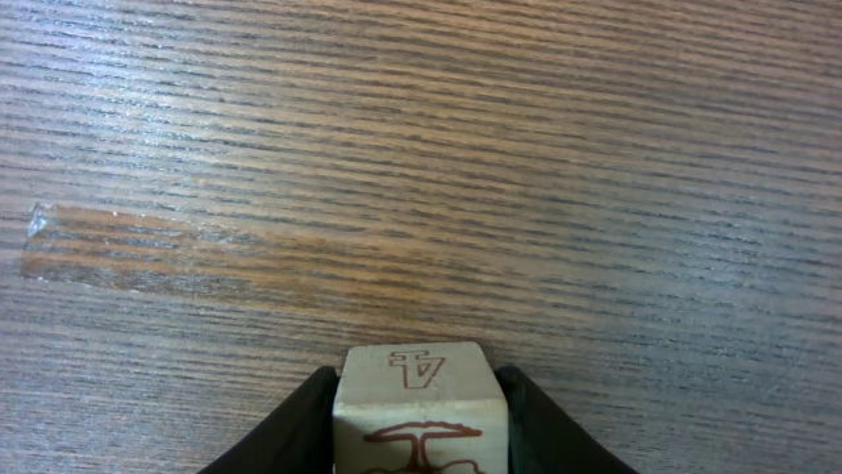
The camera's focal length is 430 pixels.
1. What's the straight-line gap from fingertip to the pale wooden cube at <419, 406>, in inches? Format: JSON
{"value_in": 0.8}
